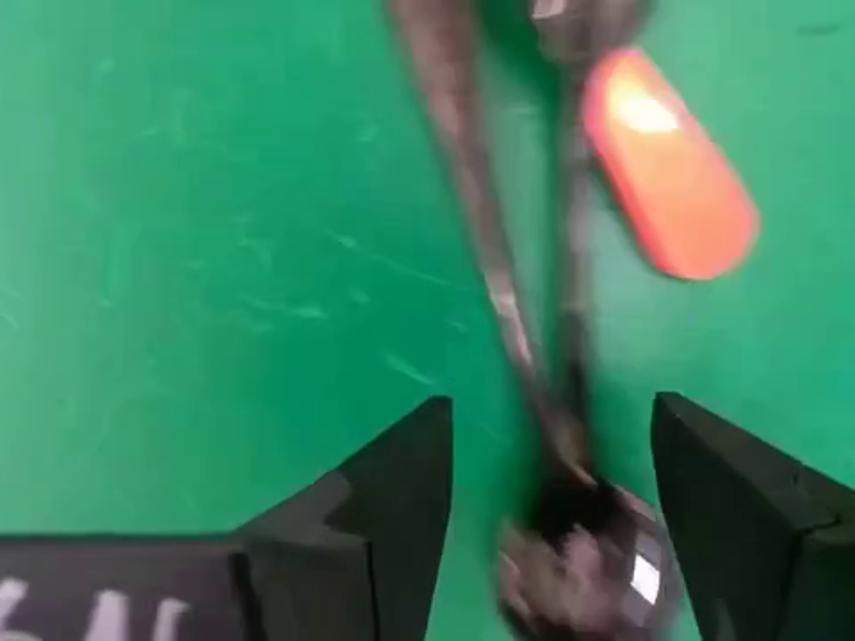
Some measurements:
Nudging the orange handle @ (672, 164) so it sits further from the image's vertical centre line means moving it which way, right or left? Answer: Right.
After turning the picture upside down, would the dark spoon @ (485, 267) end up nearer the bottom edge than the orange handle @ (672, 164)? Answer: No.
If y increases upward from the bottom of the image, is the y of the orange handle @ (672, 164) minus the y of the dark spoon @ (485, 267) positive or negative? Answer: Positive.
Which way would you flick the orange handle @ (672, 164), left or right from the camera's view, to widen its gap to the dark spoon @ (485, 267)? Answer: Right.
